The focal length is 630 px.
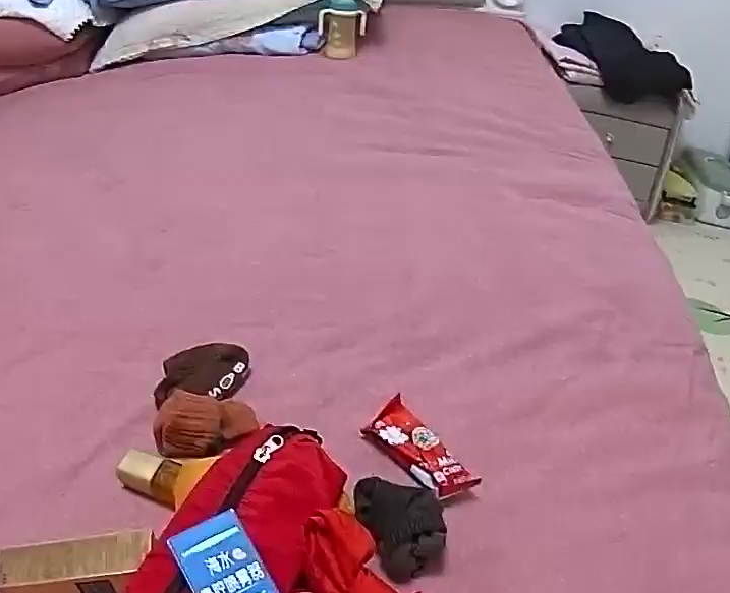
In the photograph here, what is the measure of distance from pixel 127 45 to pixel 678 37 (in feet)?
5.57

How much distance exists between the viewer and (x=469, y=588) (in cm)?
41.7

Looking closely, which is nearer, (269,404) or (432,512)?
(432,512)

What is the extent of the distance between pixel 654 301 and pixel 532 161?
13.64 inches

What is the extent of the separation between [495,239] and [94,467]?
0.53 m

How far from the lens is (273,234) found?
769mm

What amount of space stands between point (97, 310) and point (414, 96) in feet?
2.50

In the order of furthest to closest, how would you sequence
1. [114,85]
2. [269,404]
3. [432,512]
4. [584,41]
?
1. [584,41]
2. [114,85]
3. [269,404]
4. [432,512]

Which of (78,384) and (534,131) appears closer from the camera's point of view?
(78,384)

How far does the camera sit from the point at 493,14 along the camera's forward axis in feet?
5.63

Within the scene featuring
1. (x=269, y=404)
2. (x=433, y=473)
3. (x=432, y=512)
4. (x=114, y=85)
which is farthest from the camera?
(x=114, y=85)

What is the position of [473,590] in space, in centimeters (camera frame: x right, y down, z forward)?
(8.5, 21.0, 41.7)

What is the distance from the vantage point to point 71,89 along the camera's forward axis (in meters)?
1.30

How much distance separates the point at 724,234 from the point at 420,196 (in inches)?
62.71

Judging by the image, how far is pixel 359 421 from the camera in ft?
1.77

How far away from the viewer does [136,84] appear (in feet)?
4.15

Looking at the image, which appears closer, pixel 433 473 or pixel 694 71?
pixel 433 473

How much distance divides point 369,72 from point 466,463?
0.99 m

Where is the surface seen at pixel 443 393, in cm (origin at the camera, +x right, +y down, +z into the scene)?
(7.3, 8.7, 57.0)

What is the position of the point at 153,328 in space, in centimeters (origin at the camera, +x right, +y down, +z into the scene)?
(-22.1, 2.8, 63.2)

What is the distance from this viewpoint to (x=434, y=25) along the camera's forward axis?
1582 millimetres

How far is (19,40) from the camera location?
4.146ft

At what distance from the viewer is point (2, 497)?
457 mm
